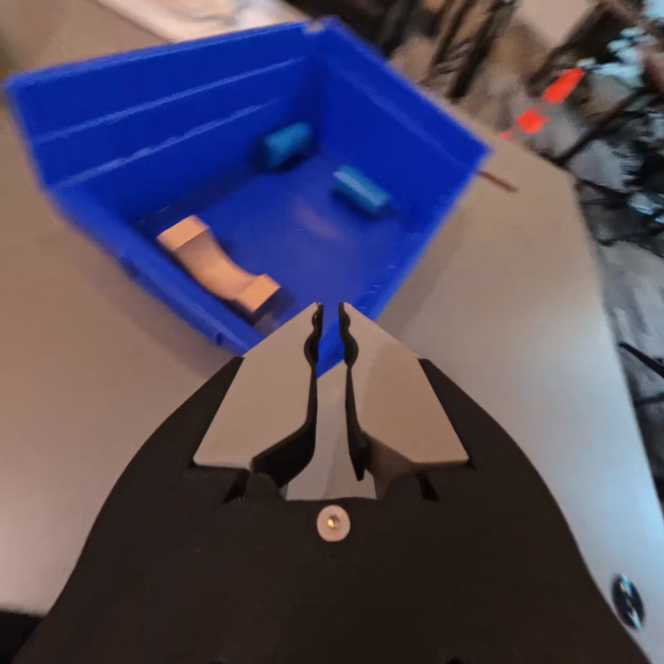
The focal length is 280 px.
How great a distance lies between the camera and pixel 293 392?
3.23 inches

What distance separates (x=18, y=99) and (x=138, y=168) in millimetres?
66

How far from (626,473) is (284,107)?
1.745ft

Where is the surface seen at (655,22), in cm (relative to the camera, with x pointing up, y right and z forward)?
(283.1, 295.7, 254.6)

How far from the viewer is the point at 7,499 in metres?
0.151

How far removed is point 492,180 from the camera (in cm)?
46.3

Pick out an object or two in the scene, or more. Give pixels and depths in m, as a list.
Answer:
- blue bin [215, 72]: 0.218 m

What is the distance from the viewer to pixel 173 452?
2.57 inches

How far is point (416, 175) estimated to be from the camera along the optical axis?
315 millimetres

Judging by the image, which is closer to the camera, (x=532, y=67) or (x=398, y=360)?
(x=398, y=360)

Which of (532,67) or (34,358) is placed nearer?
(34,358)

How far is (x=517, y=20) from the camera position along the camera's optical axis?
424.2cm

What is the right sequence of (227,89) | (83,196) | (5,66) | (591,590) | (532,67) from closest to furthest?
(591,590)
(83,196)
(227,89)
(5,66)
(532,67)

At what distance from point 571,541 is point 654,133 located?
231.60 inches

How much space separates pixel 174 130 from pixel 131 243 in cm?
11.4

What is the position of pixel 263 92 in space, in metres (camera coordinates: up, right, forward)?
(0.225, -0.065, 0.262)

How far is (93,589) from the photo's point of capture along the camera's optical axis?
0.045 m

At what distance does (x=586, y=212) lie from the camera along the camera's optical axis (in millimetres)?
2342
